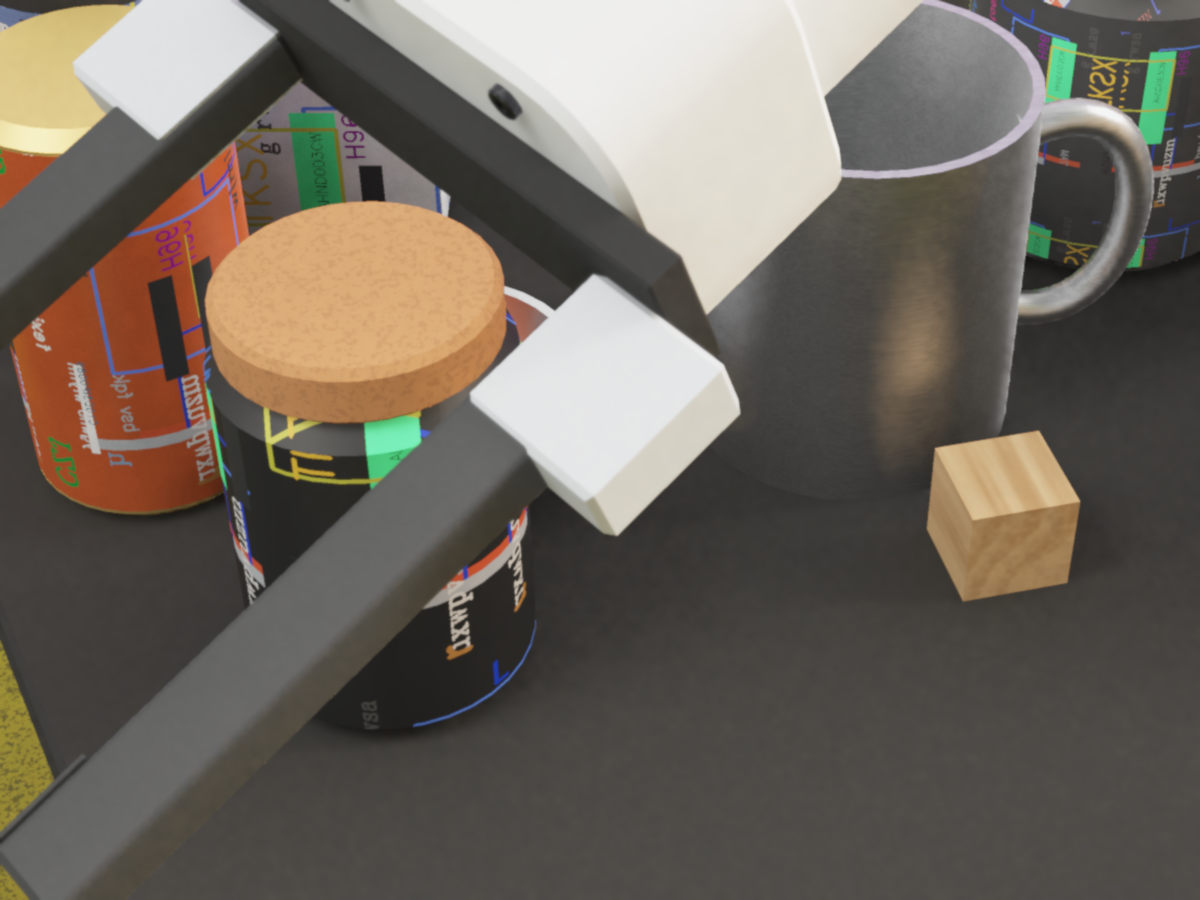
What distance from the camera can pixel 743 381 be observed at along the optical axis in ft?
1.928

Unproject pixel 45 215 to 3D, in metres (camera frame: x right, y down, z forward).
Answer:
(-0.077, -0.032, 0.308)

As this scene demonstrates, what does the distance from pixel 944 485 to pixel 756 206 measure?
0.947 feet

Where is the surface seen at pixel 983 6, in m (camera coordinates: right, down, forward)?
(0.111, -0.129, 0.646)

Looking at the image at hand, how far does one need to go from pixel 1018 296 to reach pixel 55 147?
25.1cm

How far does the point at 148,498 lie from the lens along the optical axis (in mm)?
591

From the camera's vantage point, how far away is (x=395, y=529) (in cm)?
26.7

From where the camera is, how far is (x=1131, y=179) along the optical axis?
1.943 feet

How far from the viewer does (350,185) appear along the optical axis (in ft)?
2.235

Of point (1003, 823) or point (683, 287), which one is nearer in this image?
point (683, 287)

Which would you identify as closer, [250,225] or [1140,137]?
[1140,137]

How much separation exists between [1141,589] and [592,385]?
0.335 metres

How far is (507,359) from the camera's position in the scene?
0.899ft

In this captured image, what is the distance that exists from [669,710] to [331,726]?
0.082 m

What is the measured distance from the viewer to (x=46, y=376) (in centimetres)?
57.0

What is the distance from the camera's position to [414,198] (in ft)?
2.243

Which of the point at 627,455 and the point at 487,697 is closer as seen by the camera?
the point at 627,455
